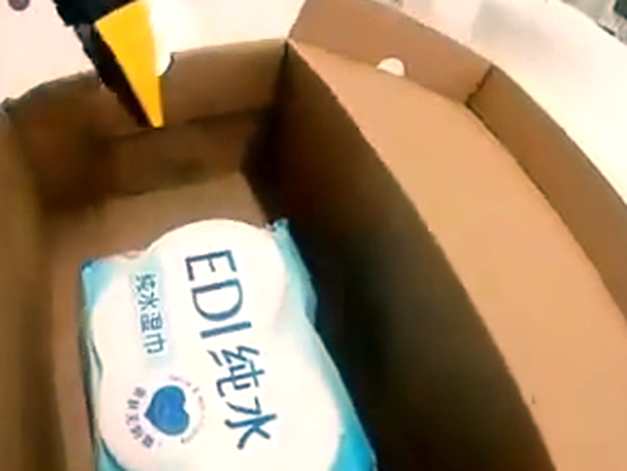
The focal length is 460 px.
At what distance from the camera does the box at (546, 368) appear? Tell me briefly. Roughly 4.9 inches.
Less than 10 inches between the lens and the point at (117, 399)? Yes.
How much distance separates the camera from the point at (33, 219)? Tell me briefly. Roughly 8.1 inches from the viewpoint.
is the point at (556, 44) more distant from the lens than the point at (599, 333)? Yes.
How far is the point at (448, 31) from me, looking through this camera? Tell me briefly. The camera is 20.4 inches from the point at (448, 31).
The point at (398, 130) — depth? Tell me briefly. Roughly 7.6 inches from the viewpoint.
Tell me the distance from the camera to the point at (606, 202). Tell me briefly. It's roughly 8.7 inches from the lens.
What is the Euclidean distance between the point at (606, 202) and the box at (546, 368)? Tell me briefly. They're about 5.8 inches apart.
